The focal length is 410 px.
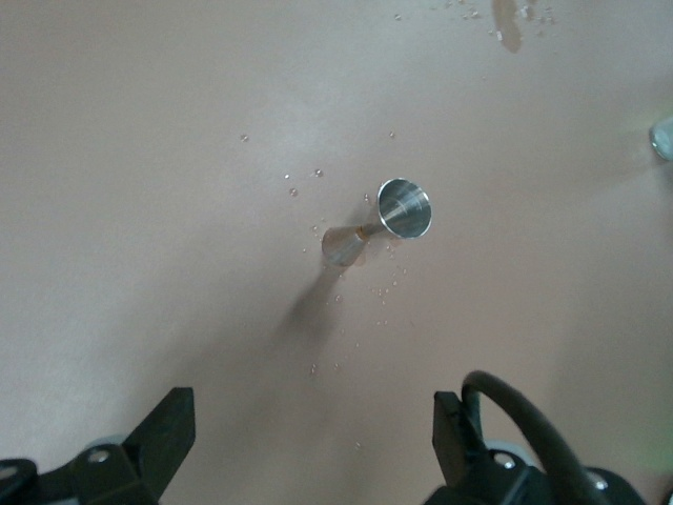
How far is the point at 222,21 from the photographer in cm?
41.6

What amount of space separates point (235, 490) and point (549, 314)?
1.355ft

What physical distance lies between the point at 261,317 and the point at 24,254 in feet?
0.60

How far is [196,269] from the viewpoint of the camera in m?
0.35

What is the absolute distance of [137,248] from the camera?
13.10 inches

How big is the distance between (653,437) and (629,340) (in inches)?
4.97

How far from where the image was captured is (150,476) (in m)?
0.12

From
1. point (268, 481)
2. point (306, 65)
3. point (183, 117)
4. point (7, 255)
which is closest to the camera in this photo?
point (7, 255)

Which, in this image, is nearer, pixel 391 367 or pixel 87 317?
pixel 87 317

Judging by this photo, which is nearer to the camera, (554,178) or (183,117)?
(183,117)

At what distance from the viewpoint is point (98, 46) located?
35.7 cm

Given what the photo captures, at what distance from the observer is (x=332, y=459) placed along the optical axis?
0.36 meters

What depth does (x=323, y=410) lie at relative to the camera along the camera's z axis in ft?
1.20

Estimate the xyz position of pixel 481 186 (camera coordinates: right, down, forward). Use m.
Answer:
(0.179, -0.089, 0.514)

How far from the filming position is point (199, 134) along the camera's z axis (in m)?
0.38

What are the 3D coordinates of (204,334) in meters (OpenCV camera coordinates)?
(-0.113, 0.064, 0.339)

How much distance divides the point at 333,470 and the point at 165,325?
0.630ft
